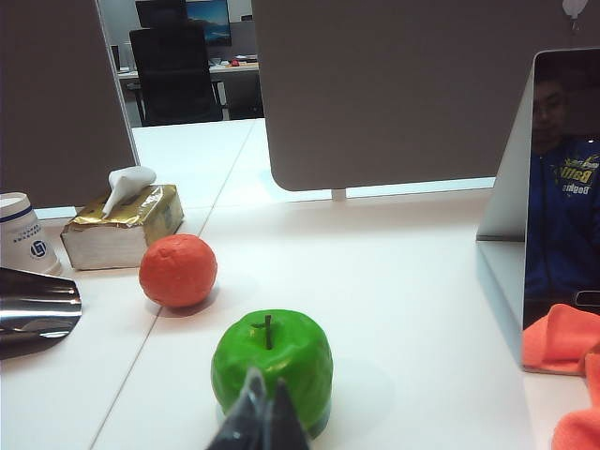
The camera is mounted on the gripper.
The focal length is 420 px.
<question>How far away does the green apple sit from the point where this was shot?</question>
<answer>26.3 cm</answer>
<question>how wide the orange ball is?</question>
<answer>6.9 cm</answer>
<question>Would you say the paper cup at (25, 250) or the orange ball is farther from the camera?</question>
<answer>the paper cup</answer>
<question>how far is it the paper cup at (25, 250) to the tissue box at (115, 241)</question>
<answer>9.3 cm</answer>
